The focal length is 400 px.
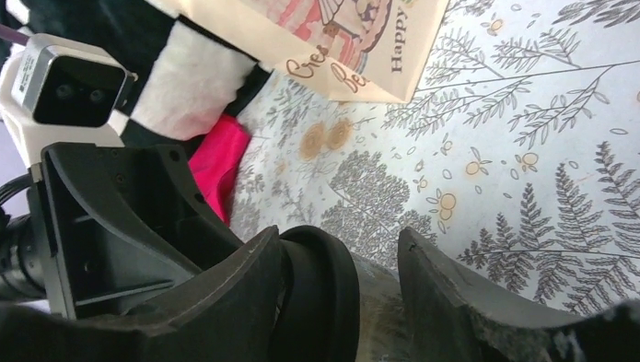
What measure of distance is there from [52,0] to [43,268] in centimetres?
36.3

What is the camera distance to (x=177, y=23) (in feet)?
1.44

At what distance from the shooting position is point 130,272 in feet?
0.63

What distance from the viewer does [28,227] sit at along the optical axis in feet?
0.76

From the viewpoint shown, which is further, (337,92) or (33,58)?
(337,92)

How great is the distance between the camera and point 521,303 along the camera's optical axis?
0.253 ft

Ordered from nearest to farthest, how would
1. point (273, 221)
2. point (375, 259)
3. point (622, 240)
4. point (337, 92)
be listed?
point (622, 240), point (375, 259), point (337, 92), point (273, 221)

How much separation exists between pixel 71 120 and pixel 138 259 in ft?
0.32

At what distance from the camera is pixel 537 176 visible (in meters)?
0.19

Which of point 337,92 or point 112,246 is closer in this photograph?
point 112,246

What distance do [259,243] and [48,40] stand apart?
17.7 centimetres

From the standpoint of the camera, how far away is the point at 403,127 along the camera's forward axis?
286mm

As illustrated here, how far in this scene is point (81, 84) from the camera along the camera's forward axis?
8.74 inches

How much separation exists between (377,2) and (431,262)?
22.4 cm

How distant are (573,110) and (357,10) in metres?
0.15

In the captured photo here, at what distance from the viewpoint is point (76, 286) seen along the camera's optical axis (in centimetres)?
19.1

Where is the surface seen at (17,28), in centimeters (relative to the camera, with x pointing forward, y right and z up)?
(49.0, -35.8, 18.1)

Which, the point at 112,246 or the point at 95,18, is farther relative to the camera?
the point at 95,18

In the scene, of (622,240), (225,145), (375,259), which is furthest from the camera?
(225,145)

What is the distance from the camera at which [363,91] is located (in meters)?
0.32

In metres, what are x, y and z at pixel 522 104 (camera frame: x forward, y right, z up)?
(0.214, 0.112, 0.042)

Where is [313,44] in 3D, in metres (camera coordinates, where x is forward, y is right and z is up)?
(0.265, -0.004, 0.090)

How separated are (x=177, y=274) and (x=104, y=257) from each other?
0.04 m
